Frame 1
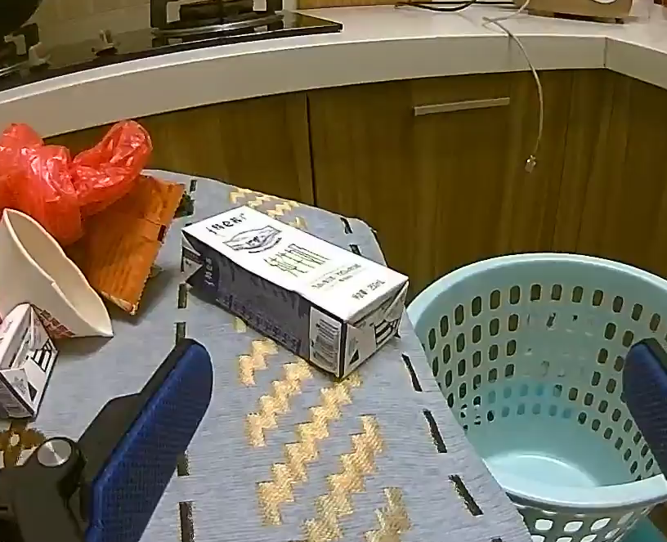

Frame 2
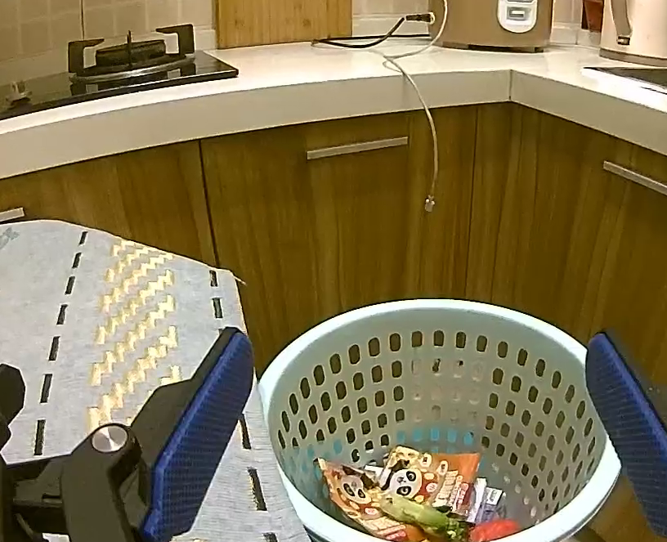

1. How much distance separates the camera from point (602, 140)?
Estimated at 21.5 in.
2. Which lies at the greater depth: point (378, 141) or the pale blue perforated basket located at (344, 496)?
Point (378, 141) sits farther back.
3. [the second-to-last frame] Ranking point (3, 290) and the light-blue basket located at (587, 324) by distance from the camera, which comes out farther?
the light-blue basket located at (587, 324)
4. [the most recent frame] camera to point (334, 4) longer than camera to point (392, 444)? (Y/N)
Y.
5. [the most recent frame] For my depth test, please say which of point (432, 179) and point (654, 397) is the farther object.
I think point (432, 179).
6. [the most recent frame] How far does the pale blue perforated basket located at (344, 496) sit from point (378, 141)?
Best guess: 17.1 in.
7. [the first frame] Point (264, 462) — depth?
The camera is 8.3 in from point (264, 462).
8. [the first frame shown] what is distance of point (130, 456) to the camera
I'd estimate 3.2 in.
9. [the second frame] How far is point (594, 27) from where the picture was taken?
39.8 in, roughly.
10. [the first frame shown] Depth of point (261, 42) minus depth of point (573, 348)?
Roughly 3.2 in farther from the camera.
